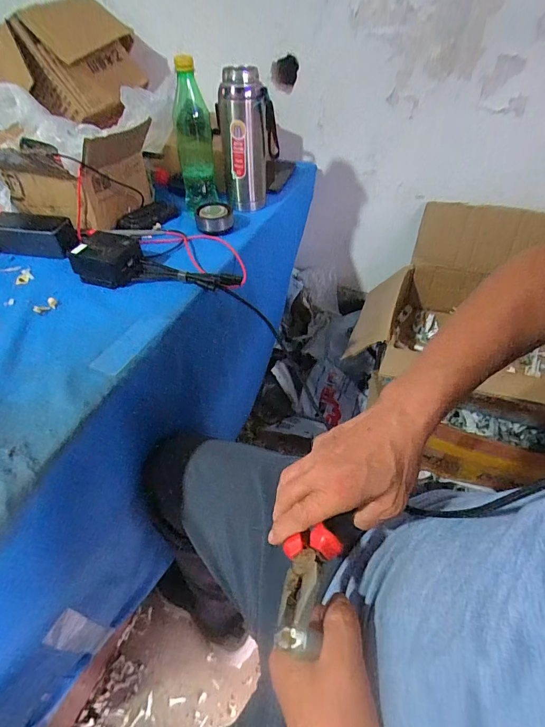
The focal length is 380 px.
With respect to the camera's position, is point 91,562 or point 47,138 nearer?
point 91,562

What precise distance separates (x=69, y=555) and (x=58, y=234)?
1.581ft

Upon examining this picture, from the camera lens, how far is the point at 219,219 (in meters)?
0.665

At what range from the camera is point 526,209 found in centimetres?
81.3

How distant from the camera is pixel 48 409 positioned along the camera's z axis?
0.405 m

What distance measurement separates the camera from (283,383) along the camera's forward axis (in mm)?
1101

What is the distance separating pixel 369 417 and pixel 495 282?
172 mm

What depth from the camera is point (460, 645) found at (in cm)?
20.6

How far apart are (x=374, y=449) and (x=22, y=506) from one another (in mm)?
319

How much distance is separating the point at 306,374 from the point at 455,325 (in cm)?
78.3

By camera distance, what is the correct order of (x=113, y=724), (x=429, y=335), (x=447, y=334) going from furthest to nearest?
1. (x=429, y=335)
2. (x=113, y=724)
3. (x=447, y=334)

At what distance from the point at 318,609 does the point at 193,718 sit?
2.188 ft

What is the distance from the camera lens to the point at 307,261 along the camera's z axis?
1050mm

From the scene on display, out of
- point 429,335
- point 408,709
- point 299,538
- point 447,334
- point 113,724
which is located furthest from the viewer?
point 429,335

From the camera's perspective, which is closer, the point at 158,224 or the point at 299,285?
the point at 158,224

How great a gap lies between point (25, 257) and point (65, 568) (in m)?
0.475

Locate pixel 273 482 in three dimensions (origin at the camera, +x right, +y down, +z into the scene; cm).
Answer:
(0.2, 14.2, 45.6)

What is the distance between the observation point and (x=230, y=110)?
0.637 metres

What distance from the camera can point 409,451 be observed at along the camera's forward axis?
30.4cm

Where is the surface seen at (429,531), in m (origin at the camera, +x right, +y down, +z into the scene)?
(0.127, 0.135, 0.308)

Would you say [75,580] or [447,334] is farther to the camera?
[75,580]

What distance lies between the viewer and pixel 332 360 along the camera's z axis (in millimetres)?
1105

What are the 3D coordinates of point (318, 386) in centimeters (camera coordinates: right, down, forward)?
(13.3, 6.6, 109.4)
